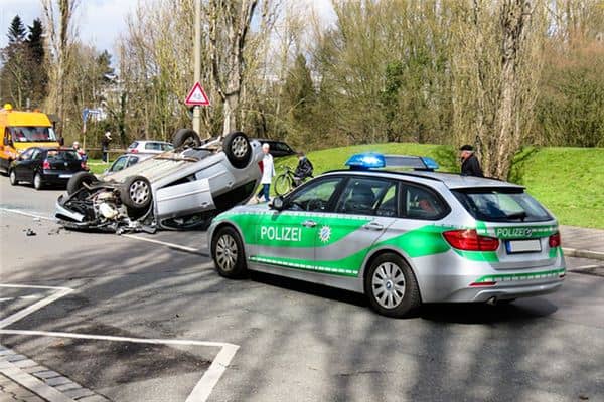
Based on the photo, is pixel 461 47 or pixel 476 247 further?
pixel 461 47

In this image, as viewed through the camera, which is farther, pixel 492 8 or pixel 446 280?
pixel 492 8

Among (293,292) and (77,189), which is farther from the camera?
(77,189)

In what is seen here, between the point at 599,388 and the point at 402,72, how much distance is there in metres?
29.5

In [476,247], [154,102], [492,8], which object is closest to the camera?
[476,247]

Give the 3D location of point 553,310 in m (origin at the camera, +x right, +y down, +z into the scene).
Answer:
(2.75, 1.20, 7.99)

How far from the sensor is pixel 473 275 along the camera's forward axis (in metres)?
6.73

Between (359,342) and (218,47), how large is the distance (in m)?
23.1

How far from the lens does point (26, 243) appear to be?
41.1 ft

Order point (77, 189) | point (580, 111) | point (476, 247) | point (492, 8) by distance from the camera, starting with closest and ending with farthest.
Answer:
1. point (476, 247)
2. point (77, 189)
3. point (492, 8)
4. point (580, 111)

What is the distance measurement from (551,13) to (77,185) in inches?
810

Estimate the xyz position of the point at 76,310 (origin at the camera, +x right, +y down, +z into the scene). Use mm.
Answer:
(-2307, 1115, 7441)

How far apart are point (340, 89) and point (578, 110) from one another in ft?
45.4

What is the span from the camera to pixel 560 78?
25031 millimetres

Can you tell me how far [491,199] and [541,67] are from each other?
16470mm

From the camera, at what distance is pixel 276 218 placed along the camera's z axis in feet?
28.1

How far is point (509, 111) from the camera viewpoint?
61.5 feet

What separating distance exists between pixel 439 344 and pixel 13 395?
3.47 metres

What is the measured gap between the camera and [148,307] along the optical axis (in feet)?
25.1

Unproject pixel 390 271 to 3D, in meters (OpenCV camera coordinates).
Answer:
(0.87, 0.70, 7.23)

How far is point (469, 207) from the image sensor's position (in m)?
7.00

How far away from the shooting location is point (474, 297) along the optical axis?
6.78 metres

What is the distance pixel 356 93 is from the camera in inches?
1385
